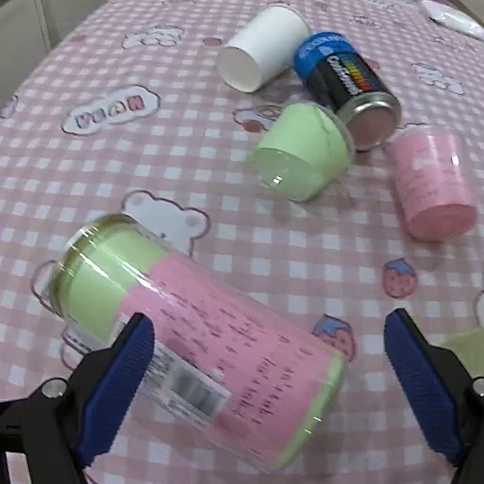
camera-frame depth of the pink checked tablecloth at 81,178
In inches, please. approximately 10 inches
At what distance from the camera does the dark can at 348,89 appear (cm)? approximately 25 centimeters
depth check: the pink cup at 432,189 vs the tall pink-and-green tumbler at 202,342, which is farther the pink cup
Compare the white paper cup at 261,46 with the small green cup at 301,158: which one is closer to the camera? the small green cup
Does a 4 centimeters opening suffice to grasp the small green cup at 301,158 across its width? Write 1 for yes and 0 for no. 0
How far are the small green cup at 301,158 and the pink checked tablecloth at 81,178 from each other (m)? approximately 0.17 meters
